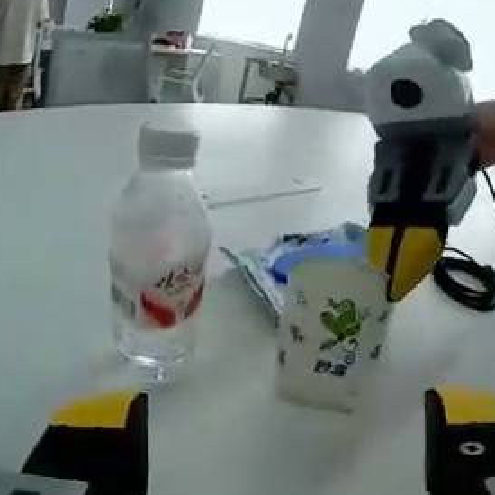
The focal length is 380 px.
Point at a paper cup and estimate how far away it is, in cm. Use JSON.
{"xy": [337, 308], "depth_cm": 20.7}
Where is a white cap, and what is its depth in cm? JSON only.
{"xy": [170, 143], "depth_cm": 17.6}
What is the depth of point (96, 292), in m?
0.307
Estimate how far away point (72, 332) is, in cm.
25.9
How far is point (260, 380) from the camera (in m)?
0.271
